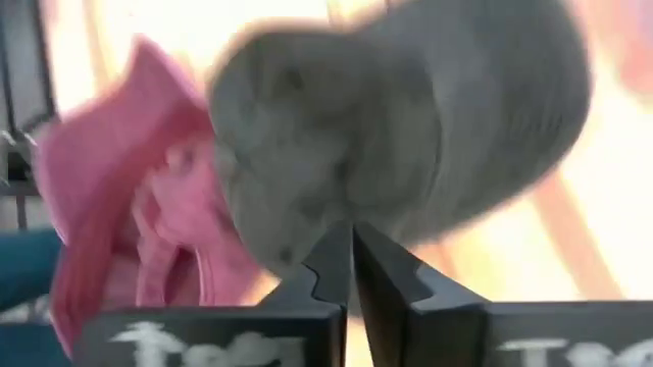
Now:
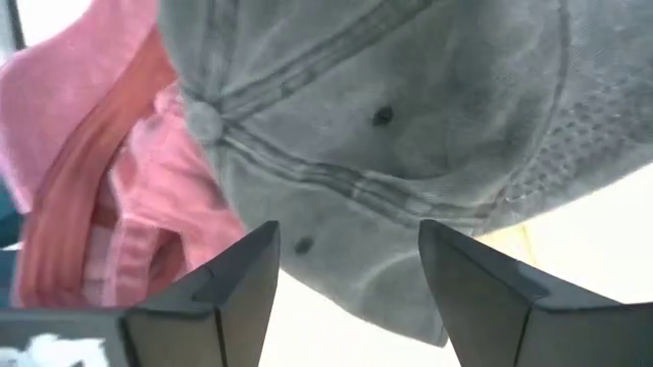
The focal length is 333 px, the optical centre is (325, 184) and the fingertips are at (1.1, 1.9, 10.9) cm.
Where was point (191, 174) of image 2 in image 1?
[204, 202]
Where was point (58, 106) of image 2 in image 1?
[90, 162]
